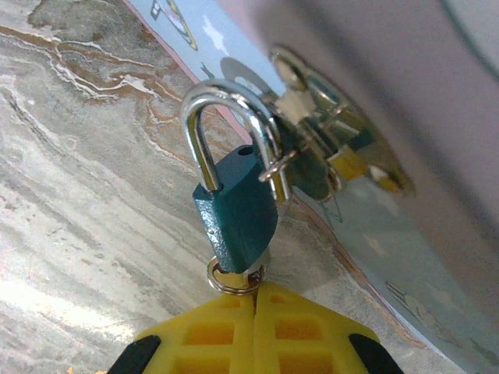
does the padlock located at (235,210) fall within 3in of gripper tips Yep.
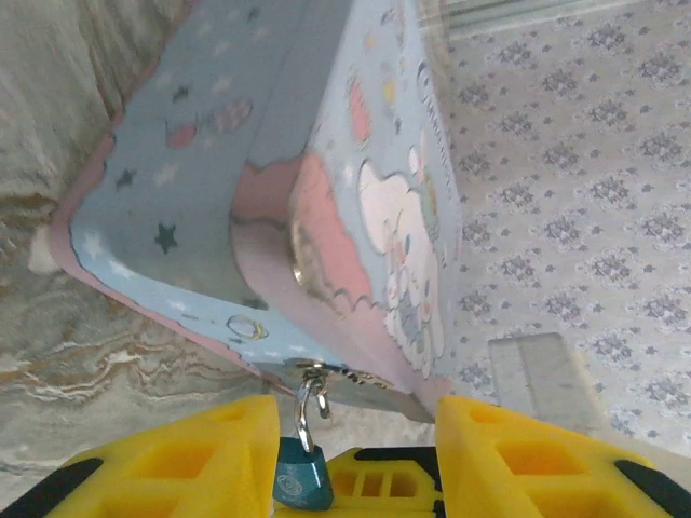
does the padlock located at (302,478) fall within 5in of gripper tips Yep.
